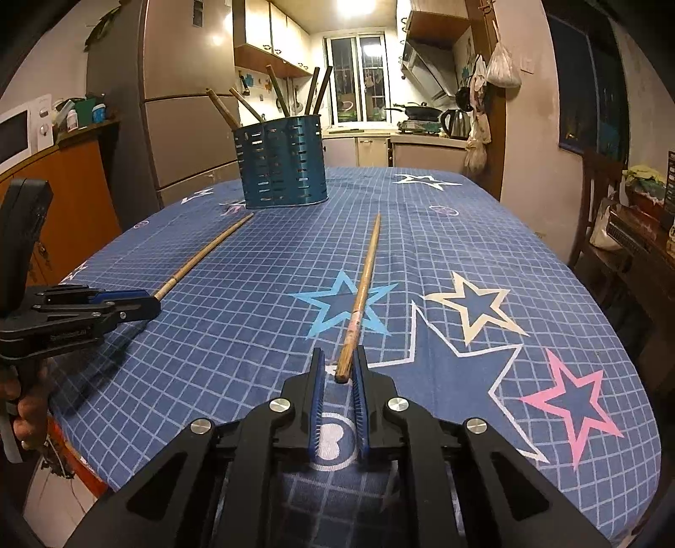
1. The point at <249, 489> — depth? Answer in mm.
About 43 millimetres from the camera.
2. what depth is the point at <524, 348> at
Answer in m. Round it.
I'd estimate 0.12 metres.
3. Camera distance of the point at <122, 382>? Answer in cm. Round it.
Close to 12 centimetres.
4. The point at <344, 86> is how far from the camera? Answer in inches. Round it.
Around 104 inches.
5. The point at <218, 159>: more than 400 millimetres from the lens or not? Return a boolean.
True
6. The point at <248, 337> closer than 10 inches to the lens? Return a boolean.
True
